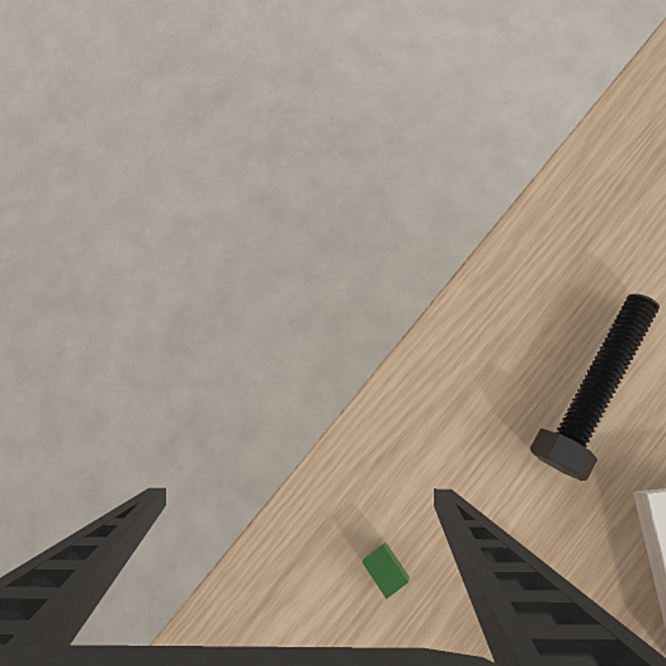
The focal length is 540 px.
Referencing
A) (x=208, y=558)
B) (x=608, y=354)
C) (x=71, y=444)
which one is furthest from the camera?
(x=71, y=444)

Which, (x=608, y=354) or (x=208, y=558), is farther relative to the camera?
(x=208, y=558)

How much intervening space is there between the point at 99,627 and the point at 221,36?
1253 millimetres

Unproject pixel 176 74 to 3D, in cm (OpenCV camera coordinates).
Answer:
(-36.0, -59.7, 123.8)

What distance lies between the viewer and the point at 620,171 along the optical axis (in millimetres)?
379

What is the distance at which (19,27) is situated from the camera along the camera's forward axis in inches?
53.83

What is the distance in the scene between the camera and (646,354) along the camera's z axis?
1.142 feet

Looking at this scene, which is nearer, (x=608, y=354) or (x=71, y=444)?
(x=608, y=354)

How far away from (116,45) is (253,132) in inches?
18.01

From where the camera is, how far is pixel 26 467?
1070 millimetres

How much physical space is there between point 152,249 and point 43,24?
2.398ft

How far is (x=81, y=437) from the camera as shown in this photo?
106.4cm

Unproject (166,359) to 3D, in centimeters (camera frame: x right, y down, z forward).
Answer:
(-33.0, 5.3, 107.1)

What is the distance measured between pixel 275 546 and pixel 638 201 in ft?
1.116

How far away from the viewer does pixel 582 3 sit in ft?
3.579

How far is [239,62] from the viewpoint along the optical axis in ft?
3.980

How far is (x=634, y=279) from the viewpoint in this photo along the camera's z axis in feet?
1.182
